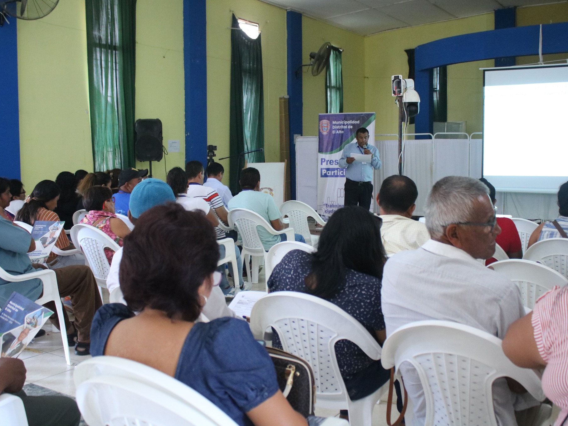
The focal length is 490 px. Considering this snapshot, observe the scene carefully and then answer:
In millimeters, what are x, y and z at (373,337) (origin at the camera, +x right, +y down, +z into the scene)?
(305, 422, 1644)

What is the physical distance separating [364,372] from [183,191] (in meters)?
2.39

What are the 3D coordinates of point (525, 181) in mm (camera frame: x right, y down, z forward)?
(3159, -416, 6286)

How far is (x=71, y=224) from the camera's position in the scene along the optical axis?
4292 millimetres

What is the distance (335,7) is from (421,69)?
2.34 meters

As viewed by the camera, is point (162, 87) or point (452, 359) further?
point (162, 87)

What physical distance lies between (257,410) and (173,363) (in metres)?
0.19

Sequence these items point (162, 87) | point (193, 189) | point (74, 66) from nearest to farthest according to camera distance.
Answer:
point (193, 189), point (74, 66), point (162, 87)

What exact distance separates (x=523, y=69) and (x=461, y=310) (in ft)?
19.5

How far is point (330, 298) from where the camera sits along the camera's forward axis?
165cm

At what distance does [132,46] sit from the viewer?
22.2ft

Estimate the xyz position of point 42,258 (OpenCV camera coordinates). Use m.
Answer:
(-1.48, 0.28, 3.03)

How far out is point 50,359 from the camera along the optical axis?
298 cm

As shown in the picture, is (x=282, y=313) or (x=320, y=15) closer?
(x=282, y=313)

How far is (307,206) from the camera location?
4.70 m

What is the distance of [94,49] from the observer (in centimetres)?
632

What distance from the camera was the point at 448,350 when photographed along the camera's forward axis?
4.01 ft

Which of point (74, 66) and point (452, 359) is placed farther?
point (74, 66)

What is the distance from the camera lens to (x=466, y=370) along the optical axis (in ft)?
4.04

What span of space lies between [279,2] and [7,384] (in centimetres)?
871

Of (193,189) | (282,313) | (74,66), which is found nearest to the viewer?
(282,313)

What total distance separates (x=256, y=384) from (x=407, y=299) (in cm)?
65

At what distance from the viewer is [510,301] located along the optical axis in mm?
1285
